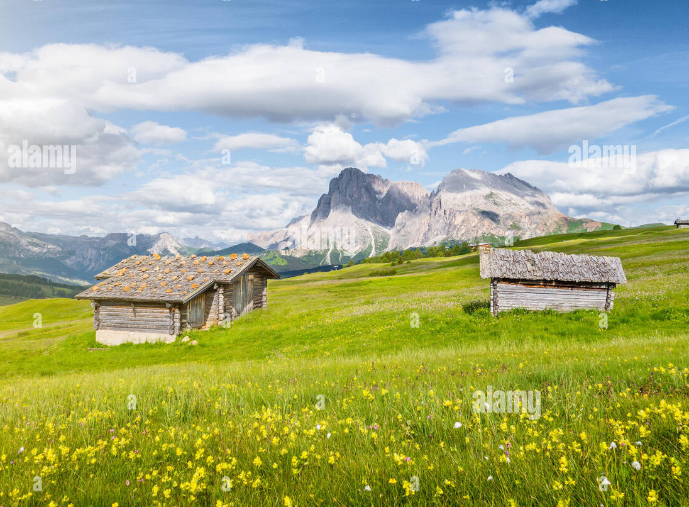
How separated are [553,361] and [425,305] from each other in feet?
88.8

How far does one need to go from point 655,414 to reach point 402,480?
10.8 ft

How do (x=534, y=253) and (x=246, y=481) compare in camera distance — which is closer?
(x=246, y=481)

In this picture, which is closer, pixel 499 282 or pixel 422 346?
pixel 422 346

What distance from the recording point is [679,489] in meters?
3.09

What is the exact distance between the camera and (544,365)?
906 centimetres

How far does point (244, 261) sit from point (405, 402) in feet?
115

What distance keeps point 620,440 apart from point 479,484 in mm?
1497

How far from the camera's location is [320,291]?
7314 centimetres

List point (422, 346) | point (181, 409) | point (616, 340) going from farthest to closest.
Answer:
point (422, 346)
point (616, 340)
point (181, 409)

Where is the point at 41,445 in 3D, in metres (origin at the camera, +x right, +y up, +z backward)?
(-3.62, -2.29, -4.49)

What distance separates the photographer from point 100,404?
6555mm

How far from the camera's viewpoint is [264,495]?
3295 mm

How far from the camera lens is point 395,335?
25849 millimetres

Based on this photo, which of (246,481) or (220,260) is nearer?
(246,481)

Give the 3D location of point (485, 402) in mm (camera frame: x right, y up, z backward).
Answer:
(1865, -2005, -5418)

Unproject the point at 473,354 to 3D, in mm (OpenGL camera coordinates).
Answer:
(3881, -3092, -12370)

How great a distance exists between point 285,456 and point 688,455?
11.8ft

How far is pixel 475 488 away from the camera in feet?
10.9

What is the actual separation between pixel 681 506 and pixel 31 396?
32.6 feet

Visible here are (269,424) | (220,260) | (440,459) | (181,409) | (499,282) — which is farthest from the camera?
(220,260)

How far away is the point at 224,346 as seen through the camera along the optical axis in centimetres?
2945

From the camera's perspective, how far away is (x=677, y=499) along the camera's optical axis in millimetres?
2980
